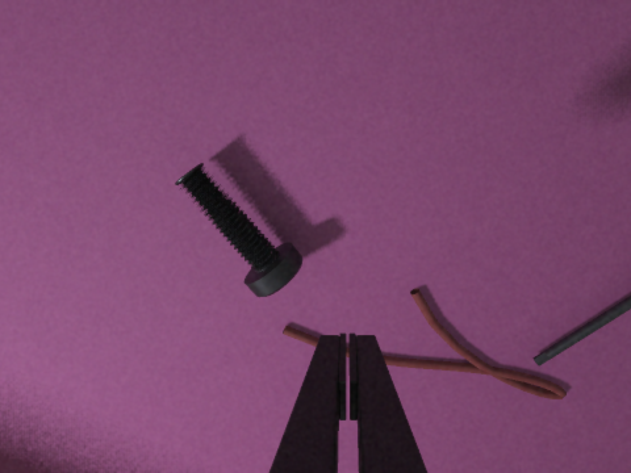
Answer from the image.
the bolt seen at column 243, row 235 camera range = 205mm
the point at column 410, row 325 camera range = 255mm
the point at column 287, row 305 camera range = 257mm
the point at column 130, row 112 camera range = 209mm
the point at column 542, row 304 camera range = 237mm
the point at column 38, row 20 camera range = 193mm
the point at column 5, row 216 z distance from camera = 246mm
Distance (the point at column 130, row 112, the bolt seen at column 243, row 235) = 97mm
